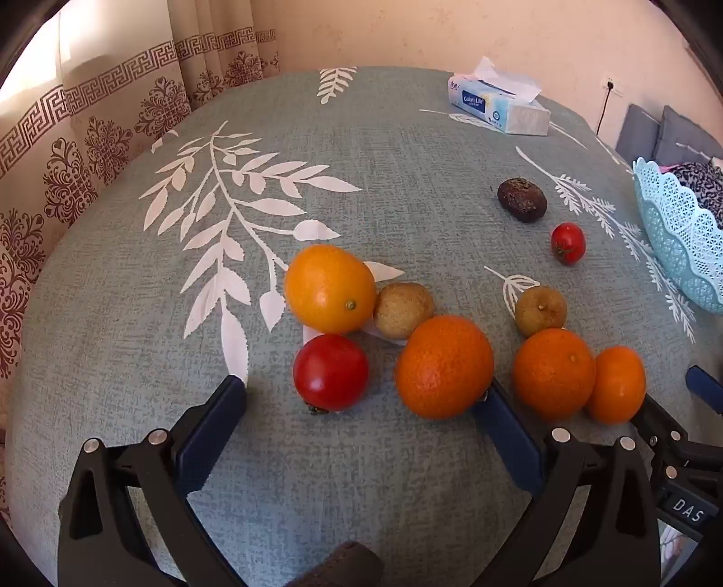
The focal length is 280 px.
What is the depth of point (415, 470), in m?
0.089
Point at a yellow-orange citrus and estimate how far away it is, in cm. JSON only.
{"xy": [329, 288], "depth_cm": 10.2}
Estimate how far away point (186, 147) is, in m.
0.252
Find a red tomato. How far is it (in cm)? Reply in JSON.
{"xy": [329, 371], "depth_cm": 9.3}
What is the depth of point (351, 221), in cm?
16.9
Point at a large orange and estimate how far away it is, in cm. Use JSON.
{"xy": [445, 365], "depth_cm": 8.2}
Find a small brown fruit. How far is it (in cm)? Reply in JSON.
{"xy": [403, 311], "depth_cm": 10.8}
